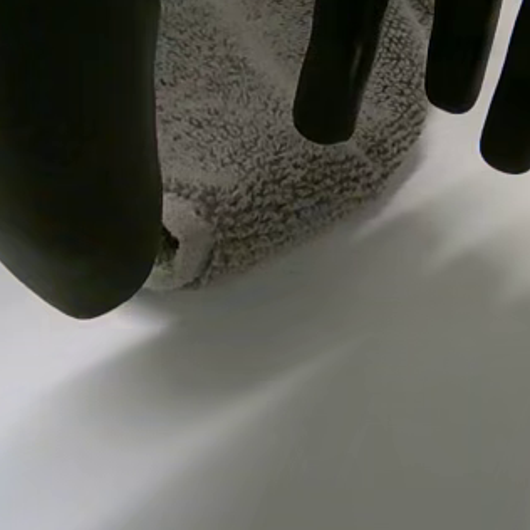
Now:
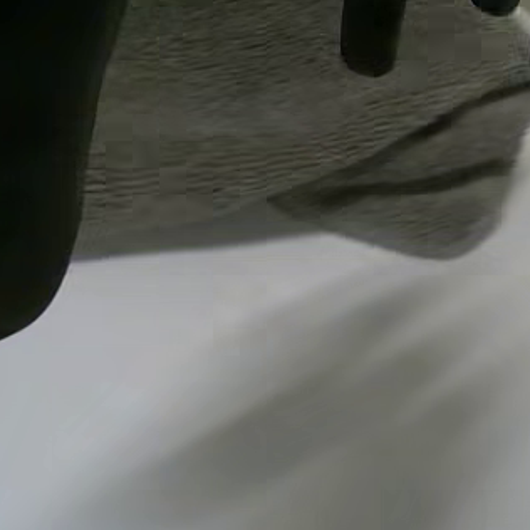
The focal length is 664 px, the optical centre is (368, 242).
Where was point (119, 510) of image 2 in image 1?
[240, 460]
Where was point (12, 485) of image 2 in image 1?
[104, 449]
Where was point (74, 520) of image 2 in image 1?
[190, 478]
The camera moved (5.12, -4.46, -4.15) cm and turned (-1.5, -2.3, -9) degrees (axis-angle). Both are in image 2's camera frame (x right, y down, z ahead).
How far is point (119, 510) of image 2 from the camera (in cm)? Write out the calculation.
Match in image 1: (240, 460)
Lens distortion: small
Without the rotation = (240, 460) rotated by (1.5, 2.3, 9) degrees = (238, 419)
Parallax in x = 238 − 119 = 119 px
Pixels from centre = 238 − 368 = -130 px
Depth = (focal length × move right − pixels from centre × move ahead) ÷ parallax = (664 × 5.12 − (-130) × (-4.15)) ÷ 119 = (3399.68 − 539.5) ÷ 119 = 2860.18 ÷ 119 = 24.0 cm
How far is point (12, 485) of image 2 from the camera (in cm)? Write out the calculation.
Match in image 1: (104, 449)
Lens distortion: small
Without the rotation = (104, 449) rotated by (1.5, 2.3, 9) degrees = (109, 386)
Parallax in y = 386 − 485 = -99 px
Pixels from centre = 386 − 242 = 144 px
Depth = (focal length × move down − pixels from centre × move ahead) ÷ parallax = (664 × (-4.46) − 144 × (-4.15)) ÷ (-99) = (-2961.44 − (-597.6)) ÷ (-99) = -2363.84 ÷ (-99) = 23.9 cm
